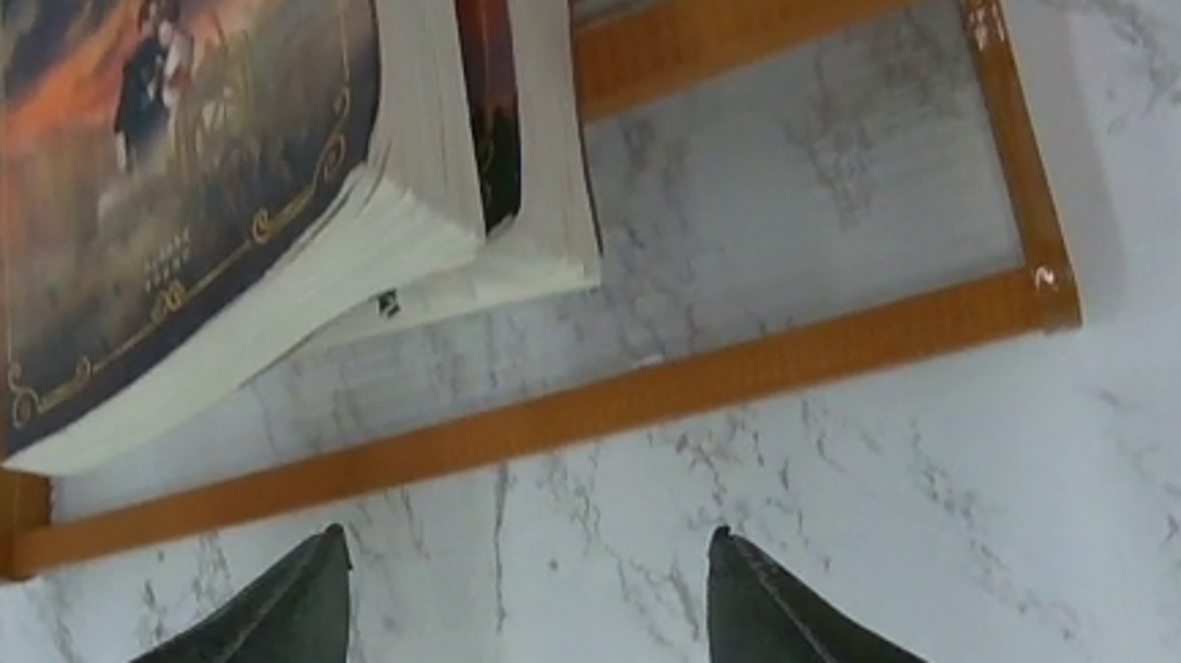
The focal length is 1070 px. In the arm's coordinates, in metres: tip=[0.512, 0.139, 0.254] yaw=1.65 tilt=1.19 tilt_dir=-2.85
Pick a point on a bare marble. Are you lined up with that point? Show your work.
Bare marble: at (1141, 522)
Going straight down, the gripper lands at: (864, 646)
Gap right in the image ≈ 0.086 m
Gap up in the image ≈ 0.034 m
Image right, in the arm's axes = (cos(yaw), sin(yaw)) = (cos(1.65), sin(1.65)) = (-0.079, 0.997)
Image up, in the arm's axes = (-sin(yaw), cos(yaw)) = (-0.997, -0.079)
Move = gap right * image right + gap up * image up = 0.086 * (-0.079, 0.997) + 0.034 * (-0.997, -0.079) = (-0.041, 0.083) m
Goal = tip + move = (0.512, 0.139) + (-0.041, 0.083) = (0.471, 0.222) m
Length of the move = sqrt((-0.041)^2 + 0.083^2) = 0.093 m
Lined up (within 0.02 m)? 0.093 >= 0.02, so no
